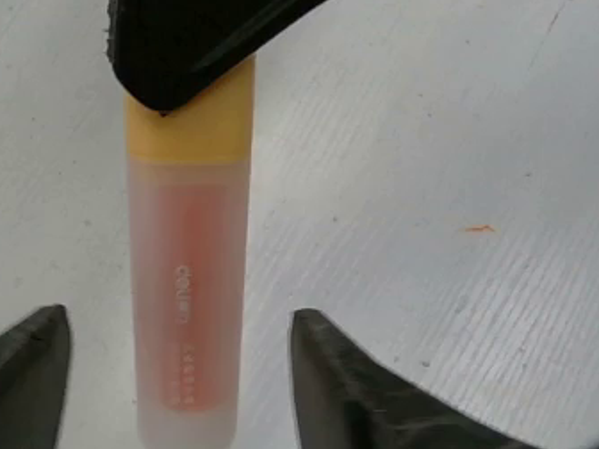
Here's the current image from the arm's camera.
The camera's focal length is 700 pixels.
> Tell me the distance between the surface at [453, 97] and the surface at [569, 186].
63 millimetres
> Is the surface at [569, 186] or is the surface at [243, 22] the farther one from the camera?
the surface at [569, 186]
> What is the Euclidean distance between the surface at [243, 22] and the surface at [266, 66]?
227 millimetres
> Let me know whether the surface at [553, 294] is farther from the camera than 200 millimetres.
yes
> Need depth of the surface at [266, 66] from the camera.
330 millimetres
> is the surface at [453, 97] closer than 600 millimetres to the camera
yes
